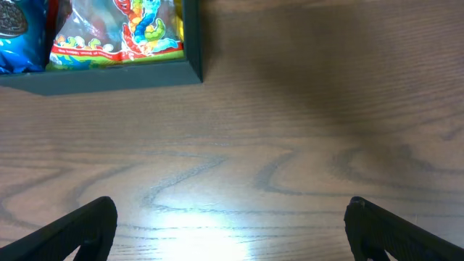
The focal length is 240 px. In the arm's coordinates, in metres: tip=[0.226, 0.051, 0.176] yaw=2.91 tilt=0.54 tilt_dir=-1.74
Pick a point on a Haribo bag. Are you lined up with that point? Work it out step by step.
Haribo bag: at (118, 32)
Spot straight below the gripper: (236, 175)
Gap right in the image ≈ -0.111 m
Gap up in the image ≈ 0.141 m
Image right, in the arm's axes = (cos(yaw), sin(yaw)) = (cos(2.91), sin(2.91)) = (-0.973, 0.230)
Image up, in the arm's axes = (-sin(yaw), cos(yaw)) = (-0.230, -0.973)
Move = gap right × image right + gap up × image up = -0.111 × (-0.973, 0.230) + 0.141 × (-0.230, -0.973) = (0.076, -0.163) m
Goal = tip + move = (0.226, 0.051) + (0.076, -0.163) = (0.302, -0.112) m
Length of the move = √(0.076² + (-0.163)²) = 0.180 m
Lined up (within 0.02 m)? 0.180 ≥ 0.02, so no
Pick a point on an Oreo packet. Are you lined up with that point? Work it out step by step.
Oreo packet: at (23, 17)
Spot straight below the gripper: (236, 175)
Gap right in the image ≈ -0.196 m
Gap up in the image ≈ 0.151 m
Image right, in the arm's axes = (cos(yaw), sin(yaw)) = (cos(2.91), sin(2.91)) = (-0.973, 0.230)
Image up, in the arm's axes = (-sin(yaw), cos(yaw)) = (-0.230, -0.973)
Move = gap right × image right + gap up × image up = -0.196 × (-0.973, 0.230) + 0.151 × (-0.230, -0.973) = (0.156, -0.192) m
Goal = tip + move = (0.226, 0.051) + (0.156, -0.192) = (0.382, -0.141) m
Length of the move = √(0.156² + (-0.192)²) = 0.247 m
Lined up (within 0.02 m)? 0.247 ≥ 0.02, so no
